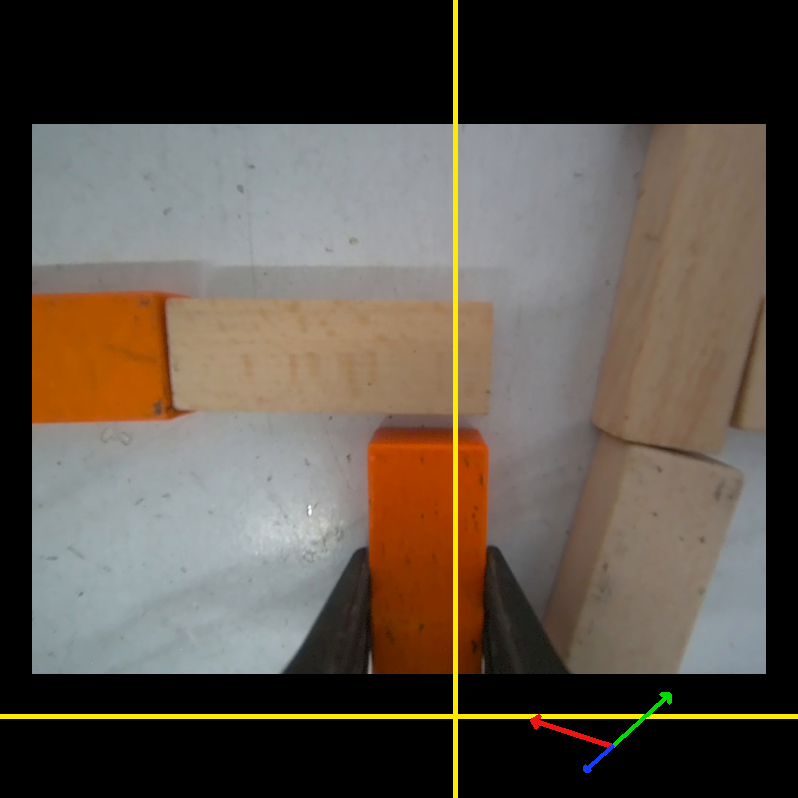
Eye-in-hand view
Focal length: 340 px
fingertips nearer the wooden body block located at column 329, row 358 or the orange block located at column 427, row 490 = orange block
